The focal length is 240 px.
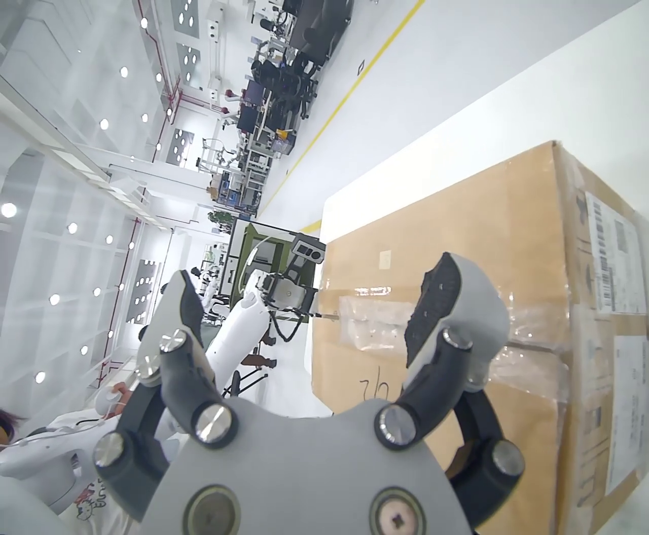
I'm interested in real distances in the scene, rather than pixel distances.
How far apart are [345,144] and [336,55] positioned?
1970 millimetres

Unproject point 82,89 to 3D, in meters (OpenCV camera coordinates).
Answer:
(-3.655, -2.679, 3.554)

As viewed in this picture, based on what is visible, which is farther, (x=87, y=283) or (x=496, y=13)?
(x=87, y=283)

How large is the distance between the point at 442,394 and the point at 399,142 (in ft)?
6.10

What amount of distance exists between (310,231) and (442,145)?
2.33 meters

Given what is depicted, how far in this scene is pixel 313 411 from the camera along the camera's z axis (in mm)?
1878

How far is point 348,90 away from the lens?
103.70 inches

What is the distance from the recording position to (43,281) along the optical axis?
3.68 metres

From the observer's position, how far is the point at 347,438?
0.185ft

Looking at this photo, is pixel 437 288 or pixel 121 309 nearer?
pixel 437 288

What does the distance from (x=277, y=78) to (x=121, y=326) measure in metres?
6.13

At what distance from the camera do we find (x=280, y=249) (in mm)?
2009

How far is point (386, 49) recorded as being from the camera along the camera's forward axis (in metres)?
2.06

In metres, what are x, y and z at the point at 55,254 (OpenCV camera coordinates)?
(-4.319, -0.038, 3.858)

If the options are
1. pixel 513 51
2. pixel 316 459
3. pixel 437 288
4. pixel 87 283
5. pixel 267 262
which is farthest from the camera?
pixel 87 283

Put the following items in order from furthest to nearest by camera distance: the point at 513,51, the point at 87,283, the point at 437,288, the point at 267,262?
the point at 87,283 > the point at 267,262 > the point at 513,51 > the point at 437,288

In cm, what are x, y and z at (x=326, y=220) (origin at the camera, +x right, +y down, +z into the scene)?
(4.3, -12.7, 83.8)

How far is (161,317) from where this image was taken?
0.09 m

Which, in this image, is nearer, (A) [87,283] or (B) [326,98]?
(B) [326,98]

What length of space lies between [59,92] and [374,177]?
5.04 meters

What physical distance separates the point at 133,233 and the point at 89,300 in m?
1.80

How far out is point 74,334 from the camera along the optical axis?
4.44 metres

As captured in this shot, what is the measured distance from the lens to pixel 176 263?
5.94 metres
